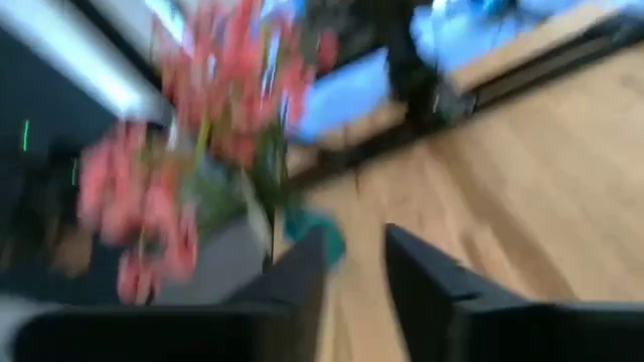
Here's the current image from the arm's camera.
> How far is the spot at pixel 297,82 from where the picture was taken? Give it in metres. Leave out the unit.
0.302
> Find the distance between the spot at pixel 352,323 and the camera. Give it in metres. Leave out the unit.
0.457
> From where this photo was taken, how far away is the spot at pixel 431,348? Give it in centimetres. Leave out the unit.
7.0
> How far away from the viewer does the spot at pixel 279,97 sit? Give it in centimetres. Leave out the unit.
28.8
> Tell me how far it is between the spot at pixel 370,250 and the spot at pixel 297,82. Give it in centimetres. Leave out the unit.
31.5
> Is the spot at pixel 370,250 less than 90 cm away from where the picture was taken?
yes
